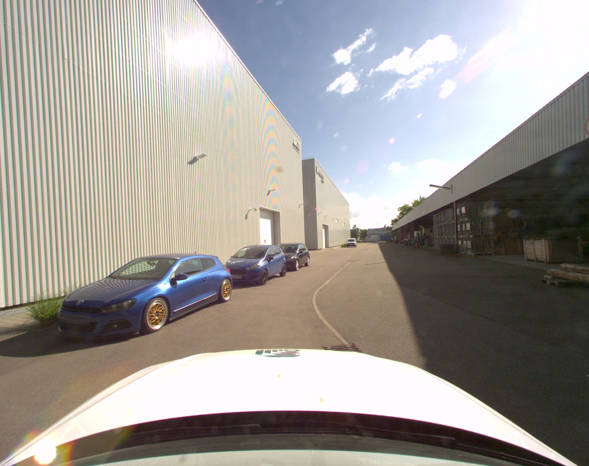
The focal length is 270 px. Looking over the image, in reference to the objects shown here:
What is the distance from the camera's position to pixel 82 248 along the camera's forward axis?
26.4 ft

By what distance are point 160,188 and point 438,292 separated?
10.9m

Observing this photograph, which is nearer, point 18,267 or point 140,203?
point 18,267

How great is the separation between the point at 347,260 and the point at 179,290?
1750 cm

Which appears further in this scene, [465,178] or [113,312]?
[465,178]

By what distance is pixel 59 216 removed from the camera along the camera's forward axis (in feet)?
24.5

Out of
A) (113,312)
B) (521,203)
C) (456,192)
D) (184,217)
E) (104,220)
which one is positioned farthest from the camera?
(521,203)

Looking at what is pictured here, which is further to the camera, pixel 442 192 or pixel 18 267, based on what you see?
pixel 442 192

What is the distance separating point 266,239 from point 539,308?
814 inches

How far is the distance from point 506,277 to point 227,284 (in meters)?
8.54

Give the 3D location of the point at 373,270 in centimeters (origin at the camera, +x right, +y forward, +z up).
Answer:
(371, 1329, -179)

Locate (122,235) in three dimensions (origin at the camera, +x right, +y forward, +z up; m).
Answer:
(-6.34, 9.52, -0.08)

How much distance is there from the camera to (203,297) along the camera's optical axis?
620 centimetres

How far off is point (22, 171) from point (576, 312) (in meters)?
12.4

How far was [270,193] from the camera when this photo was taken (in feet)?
80.1

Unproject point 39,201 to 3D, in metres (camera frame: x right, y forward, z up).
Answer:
(-7.07, 7.02, 0.88)

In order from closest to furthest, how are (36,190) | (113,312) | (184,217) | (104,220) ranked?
(113,312) < (36,190) < (104,220) < (184,217)

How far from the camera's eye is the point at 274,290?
29.0 feet

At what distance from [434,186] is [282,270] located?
1584 cm

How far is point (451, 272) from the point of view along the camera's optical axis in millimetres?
10957

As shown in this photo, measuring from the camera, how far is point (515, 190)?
2667cm

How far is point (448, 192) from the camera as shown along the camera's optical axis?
23.2 m

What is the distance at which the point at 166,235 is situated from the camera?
1169cm
